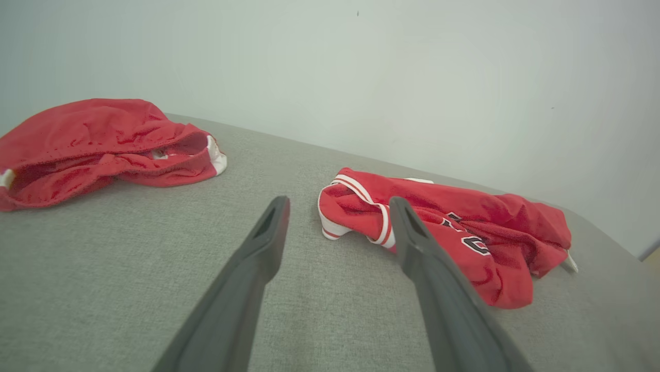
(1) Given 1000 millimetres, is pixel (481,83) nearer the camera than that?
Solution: yes
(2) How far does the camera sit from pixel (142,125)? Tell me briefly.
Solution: Somewhere near 306 millimetres.
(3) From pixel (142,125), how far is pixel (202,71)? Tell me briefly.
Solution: Around 329 millimetres.
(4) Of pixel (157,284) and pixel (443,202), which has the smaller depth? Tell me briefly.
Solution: The nearer one is pixel (157,284).
